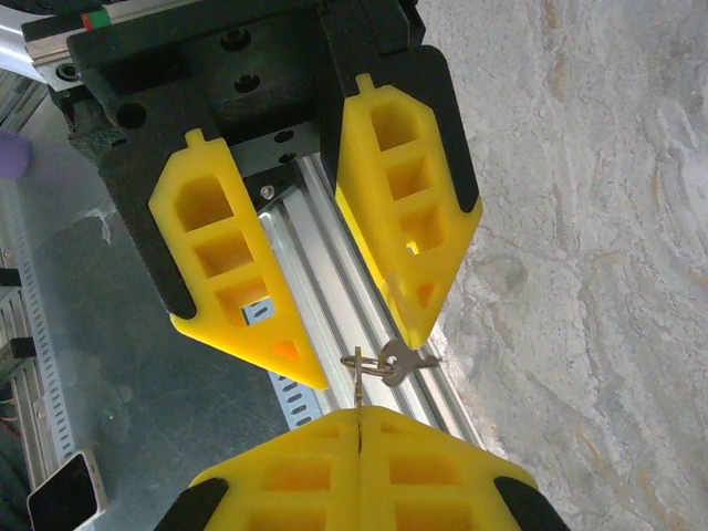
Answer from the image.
**Question:** how far away is point (82, 288) from the camera in this shot
**Answer:** 57.6 cm.

**Question:** between point (659, 264) and point (124, 208) which is further from camera
**Answer:** Point (659, 264).

**Question:** How much more depth does point (589, 38) have than point (207, 173)?
**Answer:** 18.6 cm.

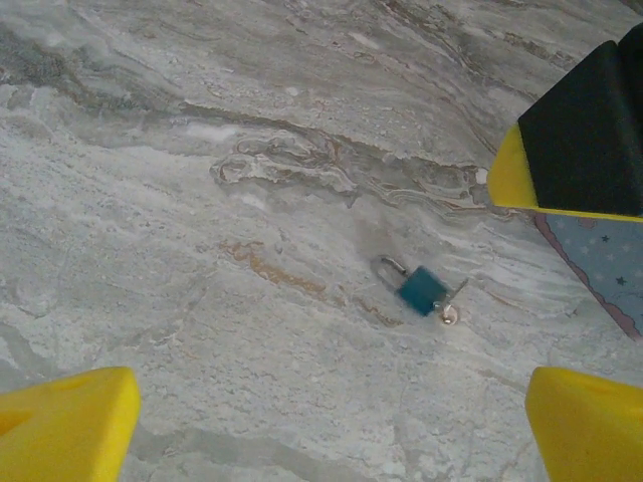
**Question:** how far away is point (99, 164) from the camera in this shot
**Answer:** 24.5 cm.

**Question:** between point (348, 101) and point (232, 279) which is further from camera
**Answer:** Point (348, 101).

